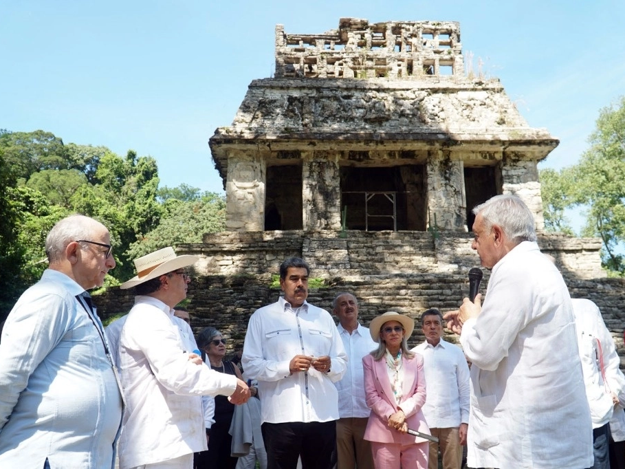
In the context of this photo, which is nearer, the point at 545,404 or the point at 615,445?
the point at 545,404

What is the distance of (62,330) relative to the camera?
2.49 m

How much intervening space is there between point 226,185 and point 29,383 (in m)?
14.6

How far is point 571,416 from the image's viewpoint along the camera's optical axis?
2680 millimetres

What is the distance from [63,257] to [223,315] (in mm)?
7553

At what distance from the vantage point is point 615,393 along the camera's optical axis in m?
4.23

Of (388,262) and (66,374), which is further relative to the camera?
(388,262)

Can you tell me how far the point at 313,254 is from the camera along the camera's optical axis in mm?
14071

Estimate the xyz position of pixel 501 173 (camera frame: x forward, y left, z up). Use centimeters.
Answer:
(1731, -544, 175)

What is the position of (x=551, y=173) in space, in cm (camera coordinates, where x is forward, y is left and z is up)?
(3319, -1320, 336)

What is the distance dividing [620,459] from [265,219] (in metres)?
17.2

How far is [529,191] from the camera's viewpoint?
17.1m

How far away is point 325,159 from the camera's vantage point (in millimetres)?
17205

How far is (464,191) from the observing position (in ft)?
56.0

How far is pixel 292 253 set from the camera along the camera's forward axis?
48.6ft

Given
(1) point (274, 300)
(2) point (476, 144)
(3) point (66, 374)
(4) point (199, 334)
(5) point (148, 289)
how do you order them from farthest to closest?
1. (2) point (476, 144)
2. (1) point (274, 300)
3. (4) point (199, 334)
4. (5) point (148, 289)
5. (3) point (66, 374)

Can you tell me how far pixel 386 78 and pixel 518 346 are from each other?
17.1 m

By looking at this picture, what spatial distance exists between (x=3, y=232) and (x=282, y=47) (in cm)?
1006

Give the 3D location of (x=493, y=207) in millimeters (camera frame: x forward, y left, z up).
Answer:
(2958, -889, 134)

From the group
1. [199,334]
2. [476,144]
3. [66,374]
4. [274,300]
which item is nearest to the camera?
[66,374]

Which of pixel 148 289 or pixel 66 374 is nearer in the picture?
pixel 66 374

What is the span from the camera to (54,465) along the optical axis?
2.34 meters

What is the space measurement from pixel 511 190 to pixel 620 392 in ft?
43.2
